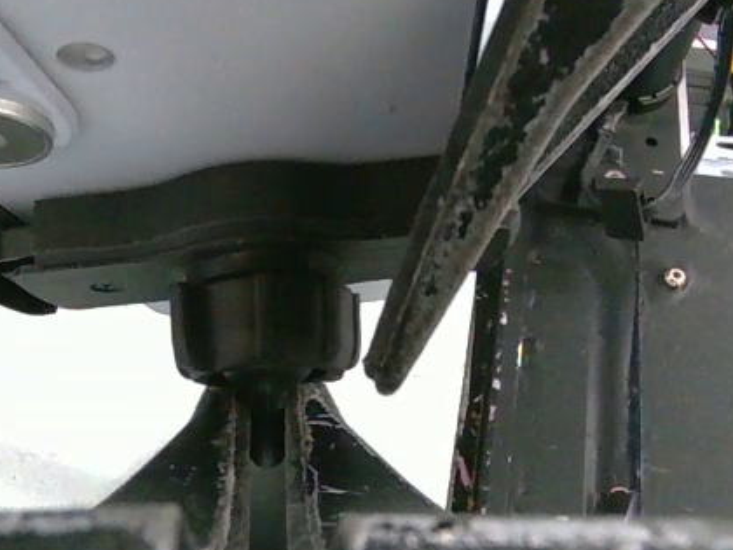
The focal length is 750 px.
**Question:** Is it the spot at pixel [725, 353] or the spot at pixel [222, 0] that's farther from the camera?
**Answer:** spot at pixel [725, 353]

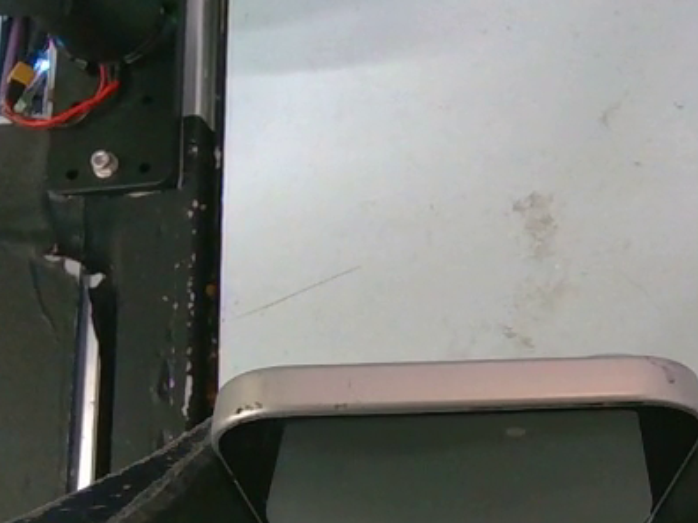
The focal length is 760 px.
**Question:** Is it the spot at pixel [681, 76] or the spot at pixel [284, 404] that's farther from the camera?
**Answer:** spot at pixel [681, 76]

